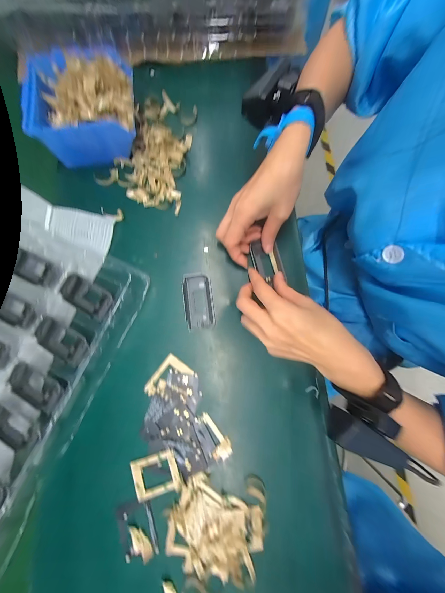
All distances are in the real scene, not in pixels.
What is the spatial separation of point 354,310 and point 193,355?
0.285 m

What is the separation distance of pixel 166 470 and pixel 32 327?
0.800 feet

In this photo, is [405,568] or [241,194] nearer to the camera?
[241,194]

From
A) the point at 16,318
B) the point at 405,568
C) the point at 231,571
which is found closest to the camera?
the point at 231,571

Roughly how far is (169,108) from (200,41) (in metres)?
0.117

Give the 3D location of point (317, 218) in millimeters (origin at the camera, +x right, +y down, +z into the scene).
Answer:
(234, -191, 483)

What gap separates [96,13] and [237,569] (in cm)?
75.5

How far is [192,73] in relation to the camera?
34.2cm

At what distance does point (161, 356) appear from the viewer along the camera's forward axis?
0.257 metres

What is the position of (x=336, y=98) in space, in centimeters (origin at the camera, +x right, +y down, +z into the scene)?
(15.2, -26.4, 26.4)

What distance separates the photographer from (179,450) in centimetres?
23.6

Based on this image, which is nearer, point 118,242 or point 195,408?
point 195,408

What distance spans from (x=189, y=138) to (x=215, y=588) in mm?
582

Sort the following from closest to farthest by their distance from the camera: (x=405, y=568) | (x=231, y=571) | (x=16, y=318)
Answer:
(x=231, y=571), (x=16, y=318), (x=405, y=568)

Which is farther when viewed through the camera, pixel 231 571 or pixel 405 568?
pixel 405 568

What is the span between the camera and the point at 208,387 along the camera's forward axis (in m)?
0.253

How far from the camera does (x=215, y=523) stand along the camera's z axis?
220 mm

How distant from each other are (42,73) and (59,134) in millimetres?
113

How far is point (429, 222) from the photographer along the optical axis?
192 millimetres

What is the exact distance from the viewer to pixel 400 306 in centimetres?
22.2

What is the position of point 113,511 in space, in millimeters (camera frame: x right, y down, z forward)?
(-125, 248, 228)

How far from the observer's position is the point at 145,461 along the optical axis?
0.235 m

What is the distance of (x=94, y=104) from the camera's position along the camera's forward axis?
10.19 inches
